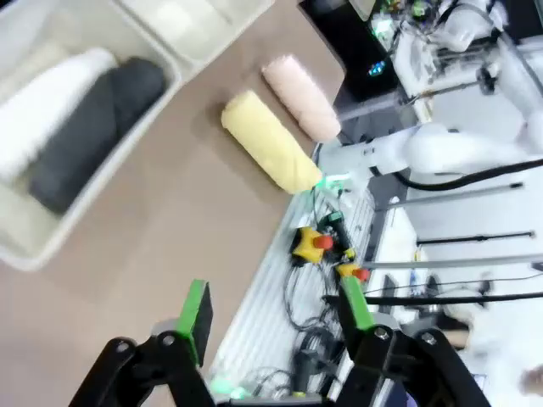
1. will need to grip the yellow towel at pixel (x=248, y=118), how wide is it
about 8.0 cm
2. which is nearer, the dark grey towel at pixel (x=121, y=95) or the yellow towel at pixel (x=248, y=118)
the dark grey towel
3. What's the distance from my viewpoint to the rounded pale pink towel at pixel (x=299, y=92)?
about 60.7 cm
